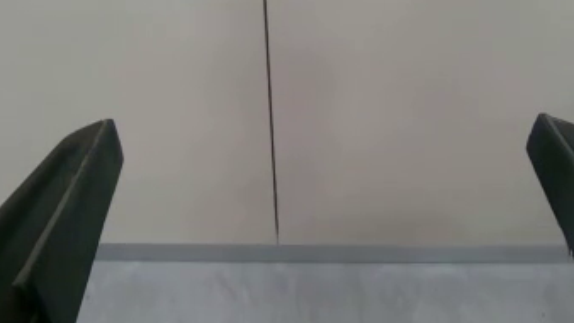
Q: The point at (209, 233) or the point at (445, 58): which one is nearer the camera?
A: The point at (445, 58).
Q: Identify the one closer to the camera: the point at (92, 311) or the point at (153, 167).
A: The point at (153, 167).
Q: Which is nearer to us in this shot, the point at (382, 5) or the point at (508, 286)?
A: The point at (382, 5).
